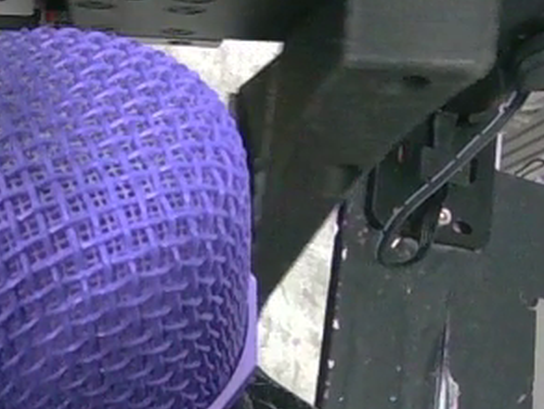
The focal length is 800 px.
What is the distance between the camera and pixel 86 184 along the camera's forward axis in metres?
0.077

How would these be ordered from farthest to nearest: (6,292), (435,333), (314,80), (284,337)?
(435,333) → (284,337) → (314,80) → (6,292)

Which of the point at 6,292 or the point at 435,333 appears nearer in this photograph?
the point at 6,292

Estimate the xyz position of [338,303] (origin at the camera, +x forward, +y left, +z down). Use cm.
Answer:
(43.1, -3.3, 5.2)

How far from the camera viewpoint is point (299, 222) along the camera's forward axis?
161 mm

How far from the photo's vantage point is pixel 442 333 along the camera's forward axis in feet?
1.462

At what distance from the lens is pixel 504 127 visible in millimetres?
488

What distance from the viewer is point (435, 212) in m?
0.451

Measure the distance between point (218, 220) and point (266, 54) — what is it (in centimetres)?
38.1

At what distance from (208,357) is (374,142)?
62 millimetres

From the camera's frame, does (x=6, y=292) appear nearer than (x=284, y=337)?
Yes

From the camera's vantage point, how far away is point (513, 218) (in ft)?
1.576

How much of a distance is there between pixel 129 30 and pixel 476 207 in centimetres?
34.6

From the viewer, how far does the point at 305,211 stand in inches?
6.27

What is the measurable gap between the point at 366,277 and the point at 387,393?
0.060m

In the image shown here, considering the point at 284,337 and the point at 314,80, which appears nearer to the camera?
the point at 314,80

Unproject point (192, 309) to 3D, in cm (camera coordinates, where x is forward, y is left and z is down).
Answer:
(8.5, 0.9, 1.1)

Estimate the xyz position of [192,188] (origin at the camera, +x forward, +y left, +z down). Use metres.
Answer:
(0.083, 0.008, -0.002)

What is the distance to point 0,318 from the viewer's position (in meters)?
0.076

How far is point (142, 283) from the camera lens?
0.263 feet

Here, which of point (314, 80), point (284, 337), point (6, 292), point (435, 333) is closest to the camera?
point (6, 292)

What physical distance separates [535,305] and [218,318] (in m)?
0.410

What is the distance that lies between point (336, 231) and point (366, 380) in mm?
79
